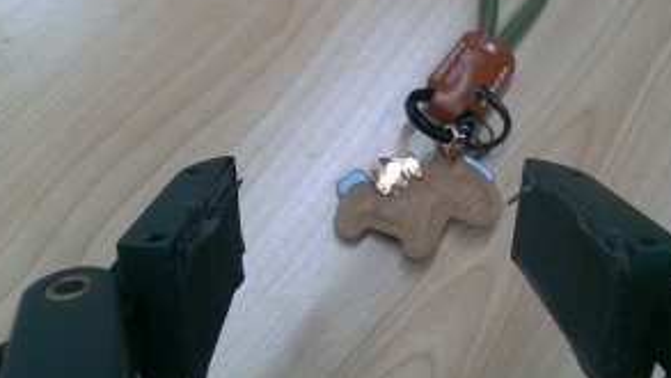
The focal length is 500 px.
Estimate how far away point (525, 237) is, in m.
0.110
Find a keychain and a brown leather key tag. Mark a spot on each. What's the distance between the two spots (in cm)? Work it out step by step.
Keychain: at (399, 200), depth ≈ 17.8 cm
Brown leather key tag: at (438, 189), depth ≈ 17.8 cm
Offset in the image plane ≈ 1.4 cm
Depth offset = 17.8 - 17.8 = 0.0 cm
Straight-line distance = √(offset in the image plane² + depth offset²) = √(1.4² + 0.0²) = 1.4 cm
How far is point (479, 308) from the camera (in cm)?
17.0
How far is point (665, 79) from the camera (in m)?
0.205
